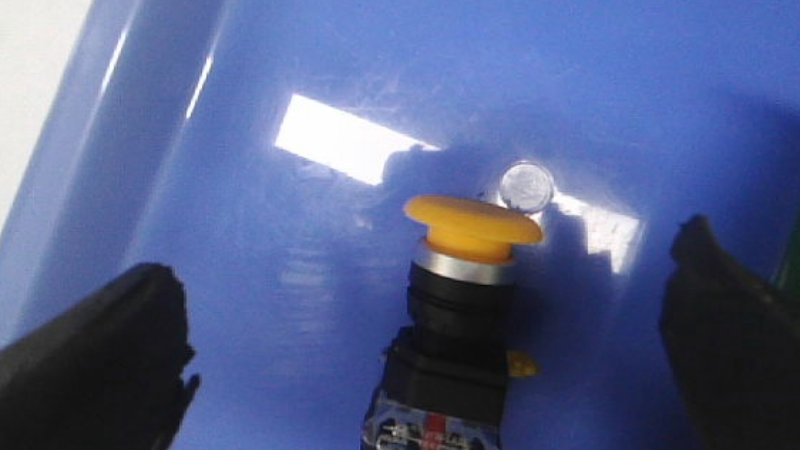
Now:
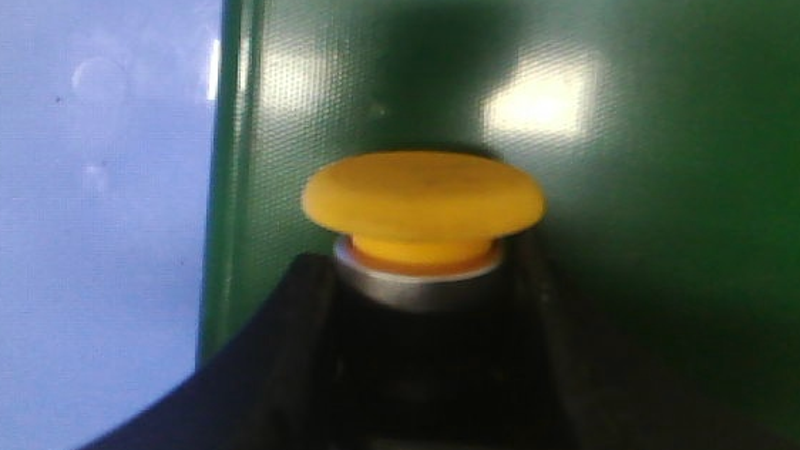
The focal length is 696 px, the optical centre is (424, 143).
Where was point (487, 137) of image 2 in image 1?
out of view
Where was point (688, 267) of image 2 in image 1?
out of view
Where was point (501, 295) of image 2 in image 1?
moved
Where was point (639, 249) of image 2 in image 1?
out of view
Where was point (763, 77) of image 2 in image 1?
out of view
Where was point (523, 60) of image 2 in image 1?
out of view
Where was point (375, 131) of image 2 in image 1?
out of view
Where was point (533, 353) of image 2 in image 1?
on the gripper
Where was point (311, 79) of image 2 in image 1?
out of view
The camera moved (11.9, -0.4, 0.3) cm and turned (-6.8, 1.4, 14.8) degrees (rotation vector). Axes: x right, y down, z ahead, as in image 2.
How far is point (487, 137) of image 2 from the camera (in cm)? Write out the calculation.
Match in image 1: out of view, so can't triangulate
Depth by eye ≈ 14.8 cm
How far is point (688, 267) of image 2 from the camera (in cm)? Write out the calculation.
Match in image 1: out of view, so can't triangulate
Depth by eye ≈ 14.9 cm
